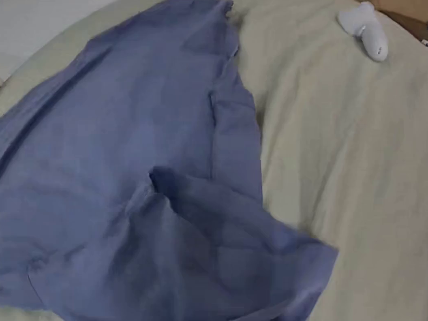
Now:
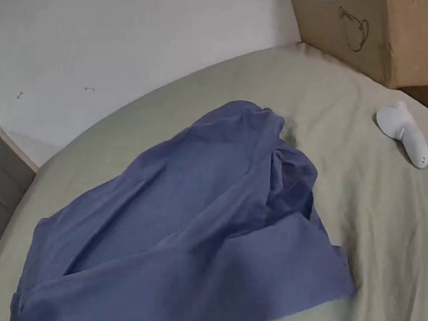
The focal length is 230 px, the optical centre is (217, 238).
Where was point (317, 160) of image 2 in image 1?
[259, 36]
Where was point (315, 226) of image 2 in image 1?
[234, 77]
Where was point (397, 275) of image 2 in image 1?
[324, 131]
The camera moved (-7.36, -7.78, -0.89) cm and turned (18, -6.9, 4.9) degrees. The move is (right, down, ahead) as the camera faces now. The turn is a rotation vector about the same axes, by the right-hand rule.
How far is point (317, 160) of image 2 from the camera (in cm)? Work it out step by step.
Same point in image 1: (259, 36)
Lens distortion: too large to triangulate
Depth ≈ 28.9 cm
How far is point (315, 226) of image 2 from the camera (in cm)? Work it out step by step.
Same point in image 1: (234, 77)
Lens distortion: too large to triangulate
Depth ≈ 22.8 cm
